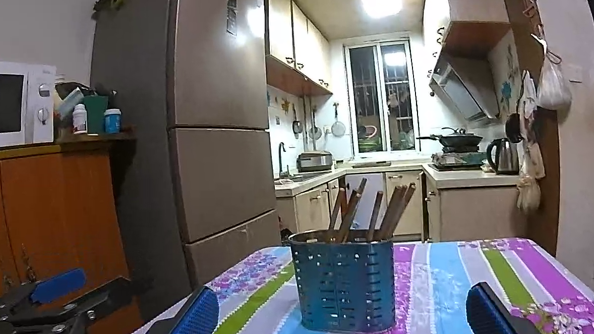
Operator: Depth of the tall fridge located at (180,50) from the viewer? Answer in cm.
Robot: 79.1 centimetres.
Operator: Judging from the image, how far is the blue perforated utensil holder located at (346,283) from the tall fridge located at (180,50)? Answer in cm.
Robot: approx 84.1 centimetres
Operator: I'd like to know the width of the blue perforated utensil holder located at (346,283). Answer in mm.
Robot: About 141 millimetres, judging by the image.
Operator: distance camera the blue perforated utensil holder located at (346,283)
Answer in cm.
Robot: Around 41.6 centimetres.
